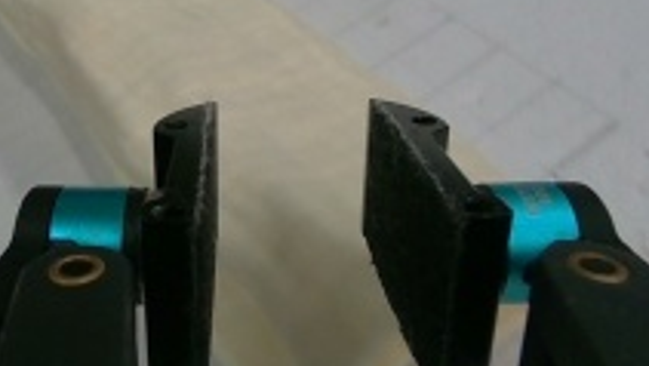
1. How far off is the spot at (x=536, y=333) from the spot at (x=481, y=266)? Answer in m. Reply in plain English.
Straight line: 0.009 m.
2. How far away does the spot at (x=616, y=53) sit from the point where this was shot? Answer in m. Reply in plain English.
Approximately 0.199 m.
3. Farther one, the spot at (x=536, y=333) or the spot at (x=256, y=133)? Reply in plain English.
The spot at (x=256, y=133) lies farther out.
4. At what distance from the camera does the spot at (x=629, y=136) appear? Answer in m. Reply in plain English.
Maybe 0.183 m.
